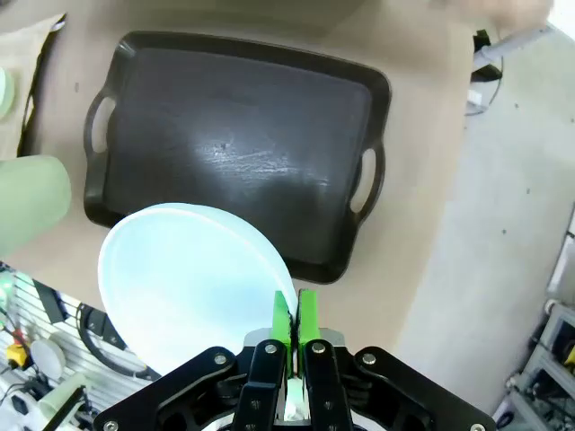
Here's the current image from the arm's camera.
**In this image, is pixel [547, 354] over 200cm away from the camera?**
No.

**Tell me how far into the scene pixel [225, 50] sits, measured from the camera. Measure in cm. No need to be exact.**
Roughly 39cm.

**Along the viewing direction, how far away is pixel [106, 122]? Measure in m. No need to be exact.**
About 0.42m.

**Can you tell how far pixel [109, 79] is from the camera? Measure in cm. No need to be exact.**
It's 39cm away.

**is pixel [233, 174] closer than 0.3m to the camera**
No.

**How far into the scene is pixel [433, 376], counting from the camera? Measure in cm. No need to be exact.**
Roughly 146cm.

